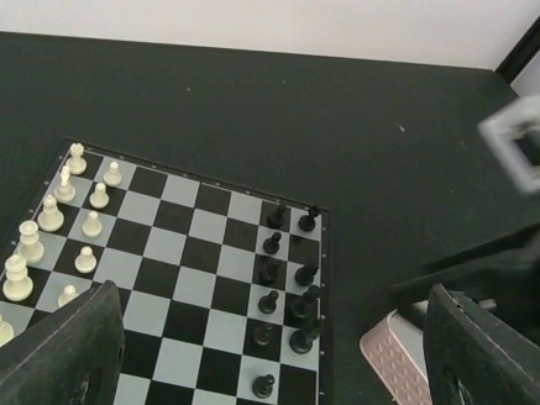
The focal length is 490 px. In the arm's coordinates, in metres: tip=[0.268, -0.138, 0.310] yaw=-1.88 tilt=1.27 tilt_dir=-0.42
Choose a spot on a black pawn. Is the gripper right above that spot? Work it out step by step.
Black pawn: at (266, 305)
Spot straight below the gripper: below the picture
Gap right in the picture ≈ 0.085 m
Gap up in the picture ≈ 0.155 m
Picture right, in the arm's axes = (cos(yaw), sin(yaw)) = (cos(-1.88), sin(-1.88)) = (-0.304, -0.953)
Picture up, in the arm's axes = (-sin(yaw), cos(yaw)) = (0.953, -0.304)
Move = gap right · picture right + gap up · picture up = 0.085 · (-0.304, -0.953) + 0.155 · (0.953, -0.304) = (0.122, -0.128) m
Target = tip + move = (0.268, -0.138) + (0.122, -0.128) = (0.390, -0.266) m
Length of the move = √(0.122² + (-0.128)²) = 0.177 m
Lined up (within 0.02 m)? 0.177 ≥ 0.02, so no
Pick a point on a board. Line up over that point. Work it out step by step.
Board: at (178, 245)
Spot straight below the gripper: below the picture
Gap right in the picture ≈ 0.005 m
Gap up in the picture ≈ 0.201 m
Picture right, in the arm's axes = (cos(yaw), sin(yaw)) = (cos(-1.88), sin(-1.88)) = (-0.304, -0.953)
Picture up, in the arm's axes = (-sin(yaw), cos(yaw)) = (0.953, -0.304)
Move = gap right · picture right + gap up · picture up = 0.005 · (-0.304, -0.953) + 0.201 · (0.953, -0.304) = (0.190, -0.066) m
Target = tip + move = (0.268, -0.138) + (0.190, -0.066) = (0.458, -0.204) m
Length of the move = √(0.190² + (-0.066)²) = 0.201 m
Already lined up (within 0.02 m)? 0.201 ≥ 0.02, so no
